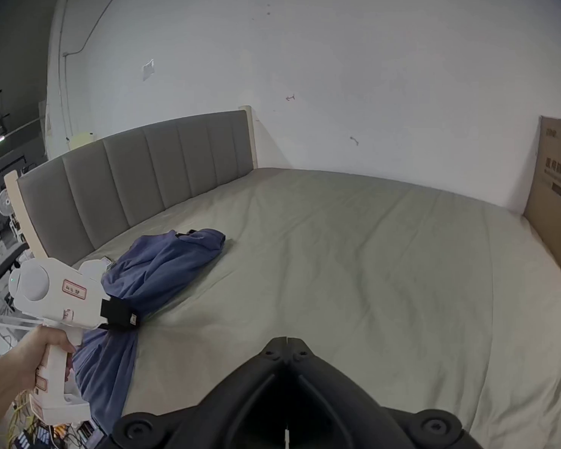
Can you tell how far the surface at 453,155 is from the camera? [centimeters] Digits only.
73.8
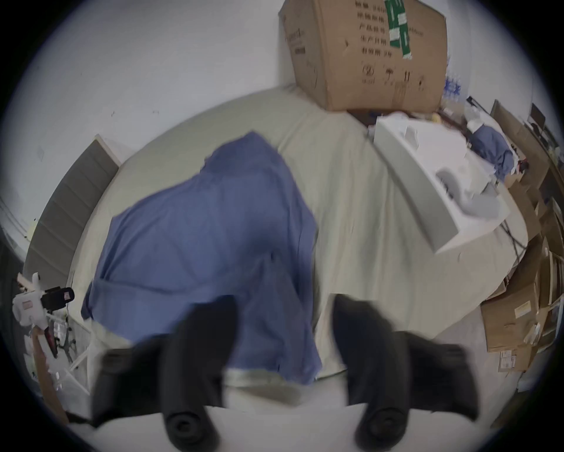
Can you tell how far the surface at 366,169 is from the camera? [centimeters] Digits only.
28.1
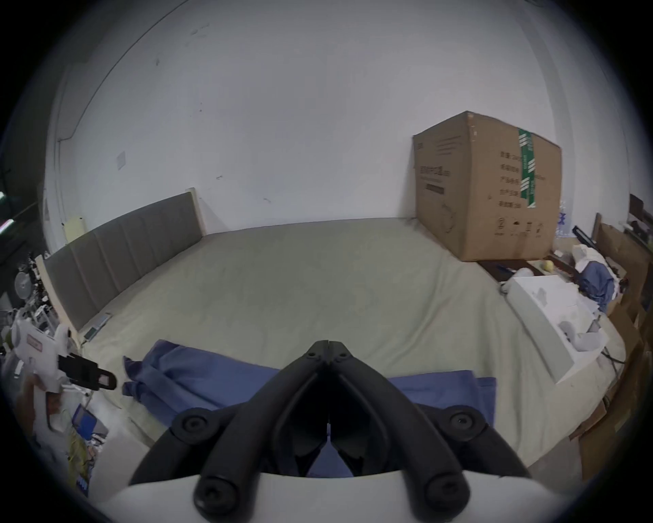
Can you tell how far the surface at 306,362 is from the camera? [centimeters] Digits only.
8.3
